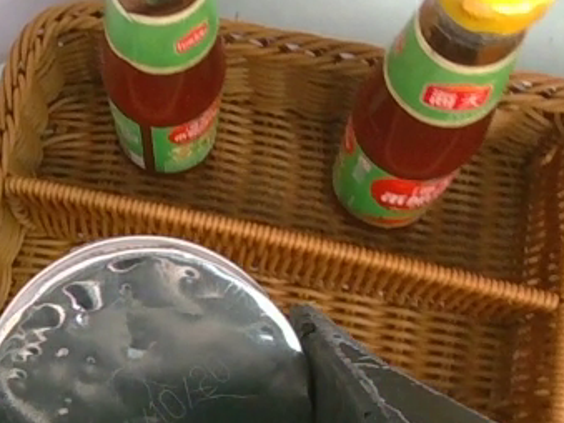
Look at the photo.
Now find how far the silver-lidded blue-labelled jar seen at (143,417) is from the surface at (336,105). (Unit: millimetres) Digits only. -> 295
Which has more distance from the camera: the silver-lidded blue-labelled jar seen at (143,417) or the surface at (529,222)? -> surface at (529,222)
The surface at (228,75) or the surface at (453,25), farther from camera? -> surface at (228,75)
Along the viewing direction, how far away is the surface at (173,288)? (Unit: millimetres) Digits only. -> 114
Depth estimate for the surface at (291,109), please. (Unit: millimetres) Digits only. -> 398
